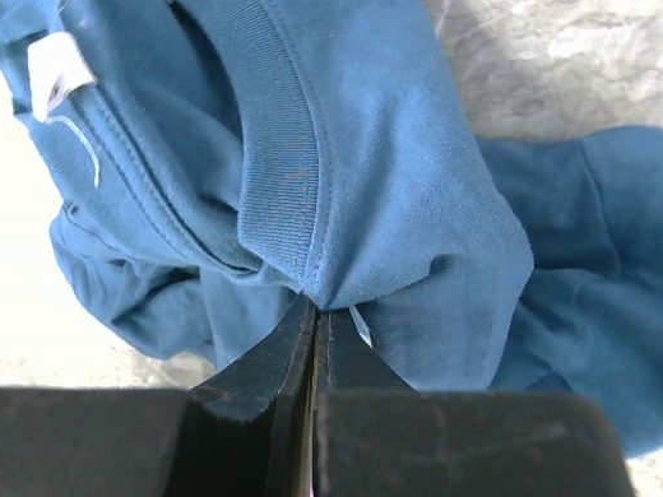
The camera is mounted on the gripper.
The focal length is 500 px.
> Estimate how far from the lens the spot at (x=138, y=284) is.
About 10.4 inches
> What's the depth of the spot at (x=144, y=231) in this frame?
About 5.8 inches
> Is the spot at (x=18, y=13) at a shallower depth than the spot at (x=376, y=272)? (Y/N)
N
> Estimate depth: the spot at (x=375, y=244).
About 5.3 inches
